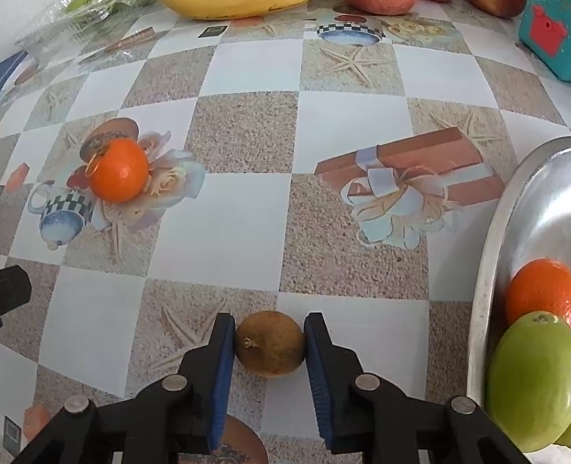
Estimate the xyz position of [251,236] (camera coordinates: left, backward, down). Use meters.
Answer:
(0.016, -0.150, 0.002)

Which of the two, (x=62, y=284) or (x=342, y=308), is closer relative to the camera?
(x=342, y=308)

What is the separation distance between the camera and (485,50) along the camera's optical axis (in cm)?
19.5

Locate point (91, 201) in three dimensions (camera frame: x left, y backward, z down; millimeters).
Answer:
(121, -174, -20)

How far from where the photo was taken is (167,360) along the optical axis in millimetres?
129

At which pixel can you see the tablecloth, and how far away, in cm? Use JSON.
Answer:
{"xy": [245, 173], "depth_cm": 16.6}

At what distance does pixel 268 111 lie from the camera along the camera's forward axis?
18.2 centimetres

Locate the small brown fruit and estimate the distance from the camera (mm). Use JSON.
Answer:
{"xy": [270, 350], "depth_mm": 106}

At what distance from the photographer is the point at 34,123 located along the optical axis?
0.225m

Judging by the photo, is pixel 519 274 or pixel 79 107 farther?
pixel 79 107

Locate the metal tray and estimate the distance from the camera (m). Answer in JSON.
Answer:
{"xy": [498, 242], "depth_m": 0.102}

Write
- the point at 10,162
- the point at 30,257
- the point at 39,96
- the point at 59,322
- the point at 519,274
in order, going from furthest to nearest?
1. the point at 39,96
2. the point at 10,162
3. the point at 30,257
4. the point at 59,322
5. the point at 519,274

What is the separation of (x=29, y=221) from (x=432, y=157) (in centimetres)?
26.4

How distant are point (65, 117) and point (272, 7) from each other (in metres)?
0.202

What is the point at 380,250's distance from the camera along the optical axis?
0.140 metres

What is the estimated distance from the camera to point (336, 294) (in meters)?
0.134

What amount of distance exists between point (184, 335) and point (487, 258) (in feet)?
0.422

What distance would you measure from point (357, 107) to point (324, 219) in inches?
3.01

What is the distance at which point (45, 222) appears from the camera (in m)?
0.174

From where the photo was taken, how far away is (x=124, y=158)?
150mm
